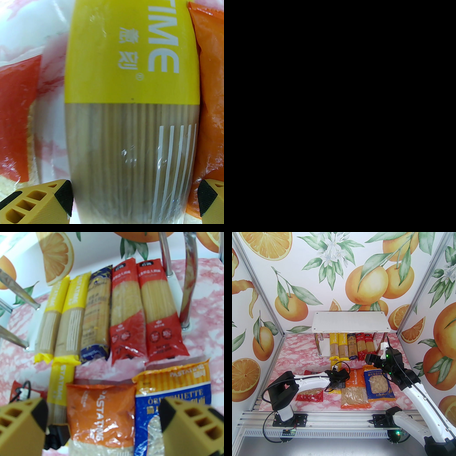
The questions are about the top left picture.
| gripper translation to the red bag at (12, 122) (cm) | 7.2 left, 4.4 up and 0.6 forward |
| fingertips → the yellow spaghetti pack at (132, 98) (cm) | 5.7 |
